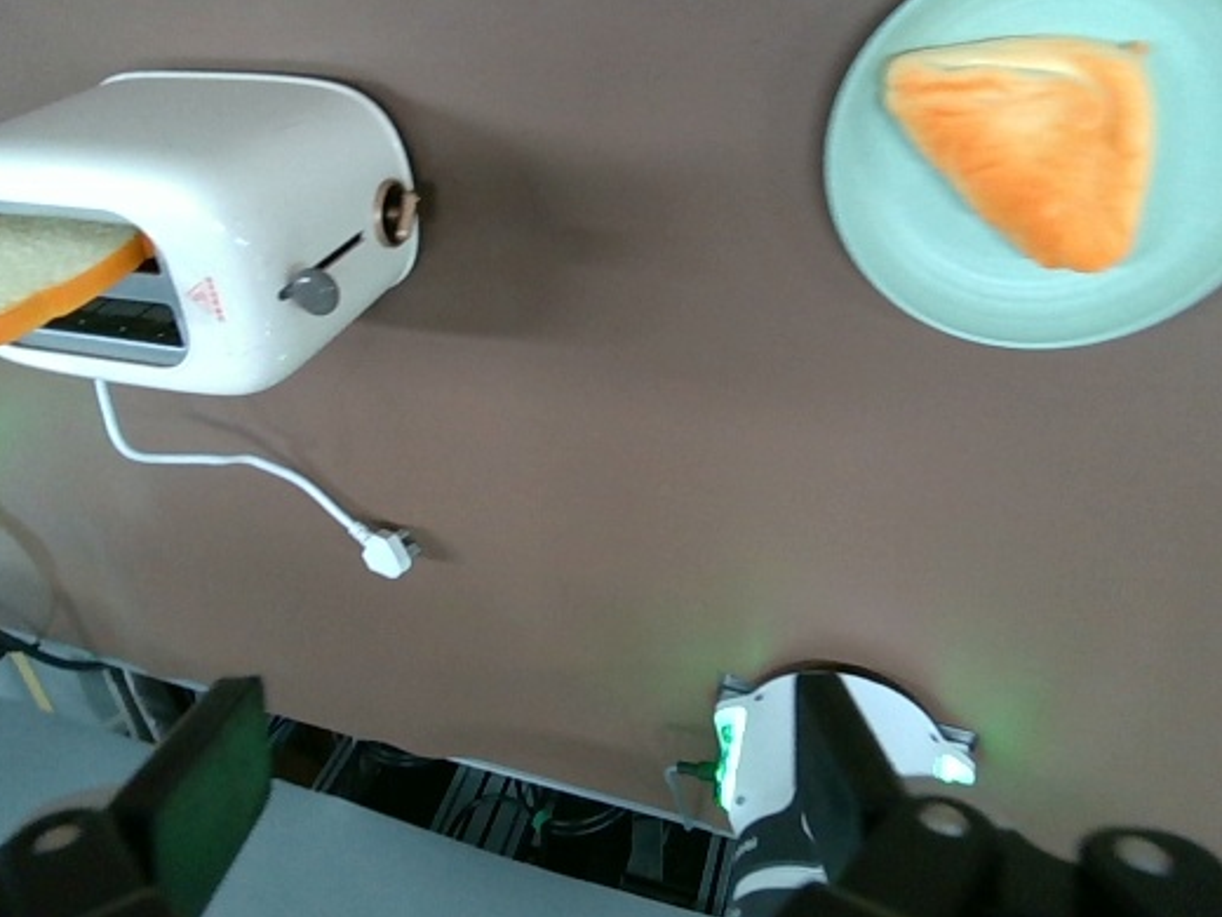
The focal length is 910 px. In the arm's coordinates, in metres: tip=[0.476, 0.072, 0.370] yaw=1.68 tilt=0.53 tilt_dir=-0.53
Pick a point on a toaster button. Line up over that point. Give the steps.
Toaster button: at (313, 290)
Where the gripper would land: (817, 93)
Error right in the image ≈ -0.210 m
Error up in the image ≈ -0.068 m
Image right, in the arm's axes = (cos(yaw), sin(yaw)) = (cos(1.68), sin(1.68)) = (-0.109, 0.994)
Image up, in the arm's axes = (-sin(yaw), cos(yaw)) = (-0.994, -0.109)
Move = error right * image right + error up * image up = -0.210 * (-0.109, 0.994) + (-0.068) * (-0.994, -0.109) = (0.090, -0.201) m
Goal = tip + move = (0.476, 0.072) + (0.090, -0.201) = (0.566, -0.129) m
Distance to move = sqrt(0.090^2 + (-0.201)^2) = 0.220 m
Lined up before moving (within 0.02 m)? 0.220 >= 0.02, so no
